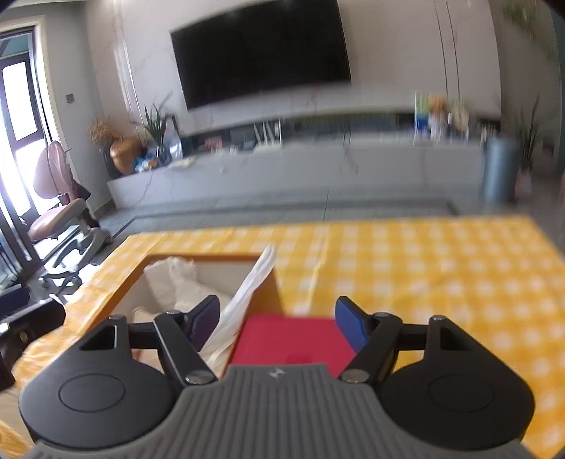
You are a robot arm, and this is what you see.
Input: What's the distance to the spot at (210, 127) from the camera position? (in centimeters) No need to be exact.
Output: Around 188 centimeters.
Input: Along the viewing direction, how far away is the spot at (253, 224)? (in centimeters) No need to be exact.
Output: 148 centimeters.
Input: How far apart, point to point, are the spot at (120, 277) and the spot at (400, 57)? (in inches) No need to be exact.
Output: They're about 74 inches apart.
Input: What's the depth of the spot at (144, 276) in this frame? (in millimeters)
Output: Approximately 368 millimeters.
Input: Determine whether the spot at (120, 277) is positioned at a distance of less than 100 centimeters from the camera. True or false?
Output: True.
